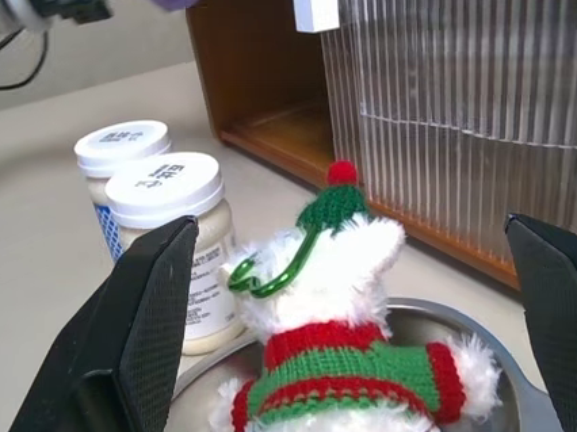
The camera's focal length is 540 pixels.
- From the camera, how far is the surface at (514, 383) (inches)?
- 7.9 inches
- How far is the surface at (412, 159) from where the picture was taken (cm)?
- 32.0 centimeters
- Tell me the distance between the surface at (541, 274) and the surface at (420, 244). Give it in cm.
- 25.9 centimeters
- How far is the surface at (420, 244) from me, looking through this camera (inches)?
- 13.7 inches
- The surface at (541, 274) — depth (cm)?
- 9.2 centimeters
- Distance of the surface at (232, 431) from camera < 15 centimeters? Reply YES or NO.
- NO
